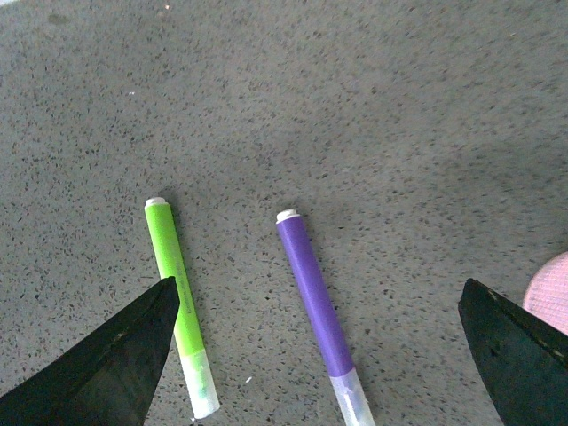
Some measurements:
In this image, the depth of the point at (154, 177) is roughly 23.4 centimeters.
In camera coordinates, the point at (288, 69) has a depth of 23.4 centimeters.
Along the camera's viewing axis, the point at (31, 314) is 23.1 centimeters out.
